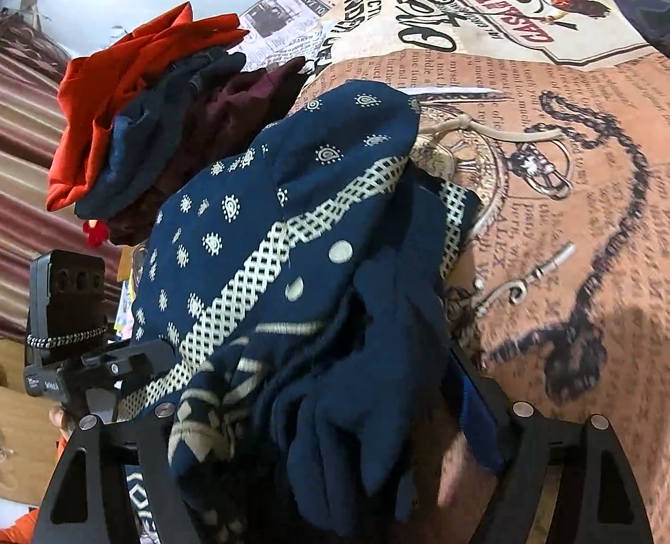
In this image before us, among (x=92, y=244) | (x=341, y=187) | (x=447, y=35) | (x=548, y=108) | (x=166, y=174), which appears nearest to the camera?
(x=341, y=187)

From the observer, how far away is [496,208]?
14.7 cm

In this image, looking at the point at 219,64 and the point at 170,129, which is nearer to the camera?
the point at 170,129

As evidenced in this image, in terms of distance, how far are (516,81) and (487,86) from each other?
0.028 metres

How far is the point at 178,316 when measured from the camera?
130 millimetres

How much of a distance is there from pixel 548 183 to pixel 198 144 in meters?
0.291

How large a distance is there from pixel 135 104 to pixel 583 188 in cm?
33.8

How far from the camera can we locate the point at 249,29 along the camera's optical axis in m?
0.425

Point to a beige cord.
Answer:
(498, 134)

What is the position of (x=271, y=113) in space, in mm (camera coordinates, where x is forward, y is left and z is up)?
(279, 69, 171)

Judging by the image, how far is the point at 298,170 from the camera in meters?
0.122

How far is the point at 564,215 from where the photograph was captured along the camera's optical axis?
116 millimetres

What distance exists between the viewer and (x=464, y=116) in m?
0.178

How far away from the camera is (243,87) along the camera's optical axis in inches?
10.74

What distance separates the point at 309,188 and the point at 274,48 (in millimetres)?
478

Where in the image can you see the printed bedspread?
(588, 188)

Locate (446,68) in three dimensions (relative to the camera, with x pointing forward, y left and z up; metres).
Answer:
(0.192, -0.094, 0.174)

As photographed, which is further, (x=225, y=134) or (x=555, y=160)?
(x=225, y=134)

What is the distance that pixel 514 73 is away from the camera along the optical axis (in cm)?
16.9
